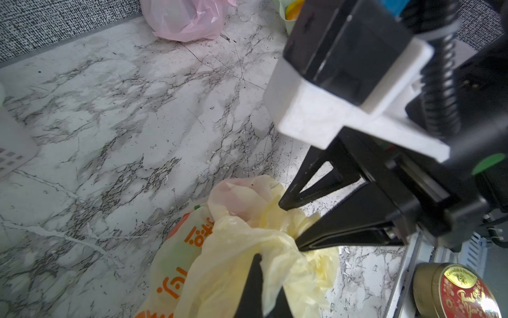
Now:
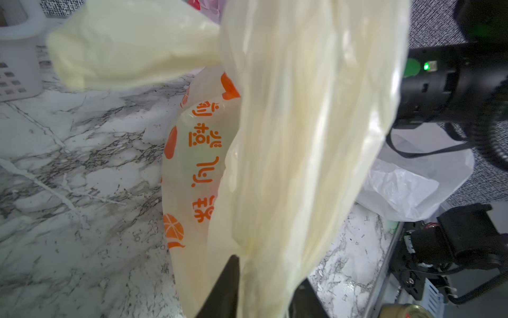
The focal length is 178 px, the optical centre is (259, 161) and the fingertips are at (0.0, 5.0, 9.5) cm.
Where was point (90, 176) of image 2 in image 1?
[109, 218]
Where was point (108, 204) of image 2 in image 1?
[133, 240]
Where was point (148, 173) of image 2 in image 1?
[159, 200]
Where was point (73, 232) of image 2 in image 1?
[112, 273]
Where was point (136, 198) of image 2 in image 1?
[155, 227]
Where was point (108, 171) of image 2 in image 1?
[123, 209]
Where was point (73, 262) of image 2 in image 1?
[120, 299]
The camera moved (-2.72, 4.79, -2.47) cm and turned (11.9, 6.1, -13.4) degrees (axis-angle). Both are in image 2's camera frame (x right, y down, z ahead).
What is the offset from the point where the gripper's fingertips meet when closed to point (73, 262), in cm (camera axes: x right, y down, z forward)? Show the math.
Match in image 1: (120, 299)
Lens distortion: small, but non-square pixels can throw off triangulation
Estimated depth ≈ 18.3 cm
Right of the camera ≈ -19.3 cm
Down from the camera ≈ 9.7 cm
Offset = (right, down, depth) - fingertips = (-19.3, 9.7, 18.3) - (0.0, 5.0, 9.5) = (-19.3, 4.7, 8.8) cm
If I closed now, would that point be between the fingertips? no
